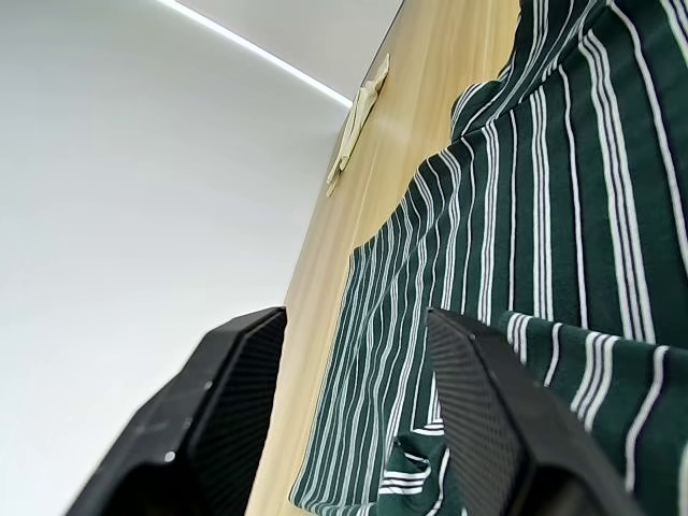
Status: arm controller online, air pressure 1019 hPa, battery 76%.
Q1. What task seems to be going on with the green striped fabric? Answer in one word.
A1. Folding

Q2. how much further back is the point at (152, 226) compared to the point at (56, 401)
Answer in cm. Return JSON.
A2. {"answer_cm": 14.6}

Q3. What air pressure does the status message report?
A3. The reported air pressure is 1019 hPa.

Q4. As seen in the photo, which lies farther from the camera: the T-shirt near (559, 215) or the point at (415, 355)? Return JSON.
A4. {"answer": "point at (415, 355)"}

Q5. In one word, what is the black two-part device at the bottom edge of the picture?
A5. Gripper

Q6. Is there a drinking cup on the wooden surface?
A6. No, there isn't one.

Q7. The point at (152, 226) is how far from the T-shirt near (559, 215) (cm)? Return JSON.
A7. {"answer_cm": 75.0}

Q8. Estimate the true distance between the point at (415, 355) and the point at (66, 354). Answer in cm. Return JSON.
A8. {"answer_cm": 64.6}

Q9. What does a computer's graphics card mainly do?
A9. It renders images for display.

